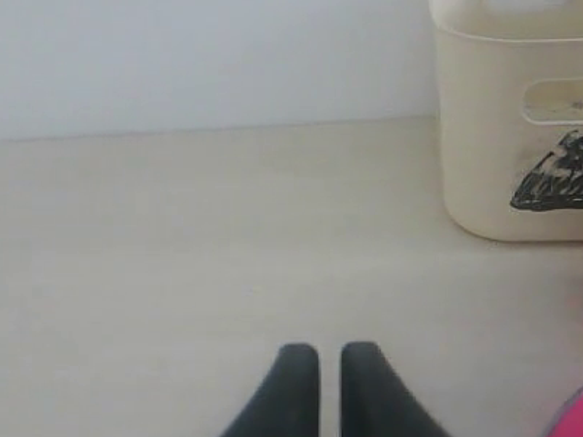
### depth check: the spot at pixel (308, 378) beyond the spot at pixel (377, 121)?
No.

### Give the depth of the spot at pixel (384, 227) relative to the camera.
Approx. 521 millimeters.

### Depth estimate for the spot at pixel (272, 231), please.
Approx. 532 millimeters.

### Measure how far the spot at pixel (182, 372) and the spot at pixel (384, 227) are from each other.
Approx. 189 millimeters.

